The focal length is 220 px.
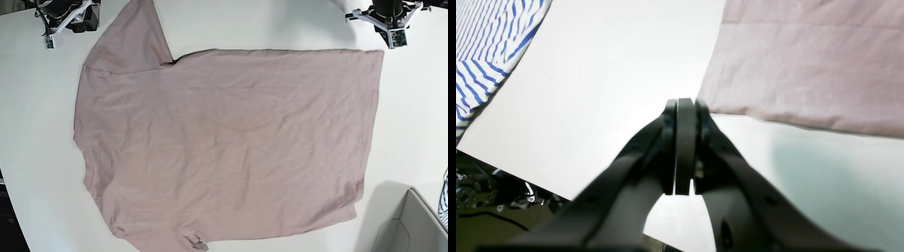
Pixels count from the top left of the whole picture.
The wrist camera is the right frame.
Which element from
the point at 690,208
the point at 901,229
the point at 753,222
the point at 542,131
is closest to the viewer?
the point at 753,222

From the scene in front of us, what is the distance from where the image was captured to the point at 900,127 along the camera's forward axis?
143mm

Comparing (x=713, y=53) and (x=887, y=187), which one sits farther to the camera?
(x=713, y=53)

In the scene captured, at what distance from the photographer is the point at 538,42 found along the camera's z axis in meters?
0.32

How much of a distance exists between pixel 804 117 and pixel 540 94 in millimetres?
314

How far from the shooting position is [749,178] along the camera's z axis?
0.07 m

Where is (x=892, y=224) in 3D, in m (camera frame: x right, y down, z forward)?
(0.142, 0.066, 0.141)

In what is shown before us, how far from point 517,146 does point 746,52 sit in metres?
0.31

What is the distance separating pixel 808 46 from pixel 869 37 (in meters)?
0.04

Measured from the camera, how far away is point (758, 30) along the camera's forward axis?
19.7 centimetres

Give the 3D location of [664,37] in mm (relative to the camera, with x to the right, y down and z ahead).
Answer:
(-16, -95, 241)

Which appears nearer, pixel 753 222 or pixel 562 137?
pixel 753 222

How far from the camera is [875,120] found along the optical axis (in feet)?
0.49

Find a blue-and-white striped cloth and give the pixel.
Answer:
[474, 46]

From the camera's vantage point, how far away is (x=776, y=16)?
0.628ft

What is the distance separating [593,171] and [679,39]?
0.549 feet

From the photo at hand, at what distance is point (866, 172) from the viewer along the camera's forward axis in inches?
5.92

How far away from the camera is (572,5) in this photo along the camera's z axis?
310mm
